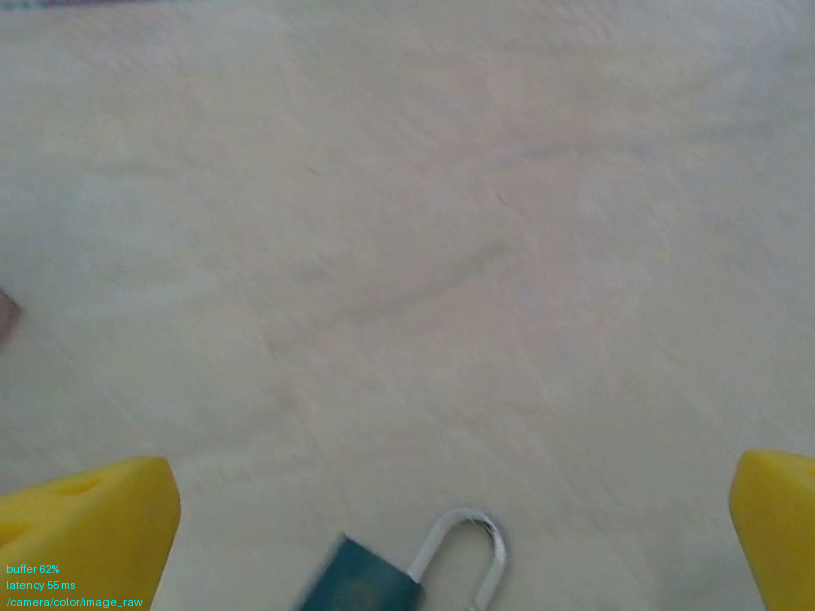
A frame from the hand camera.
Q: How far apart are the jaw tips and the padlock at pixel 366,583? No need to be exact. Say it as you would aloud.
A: six centimetres
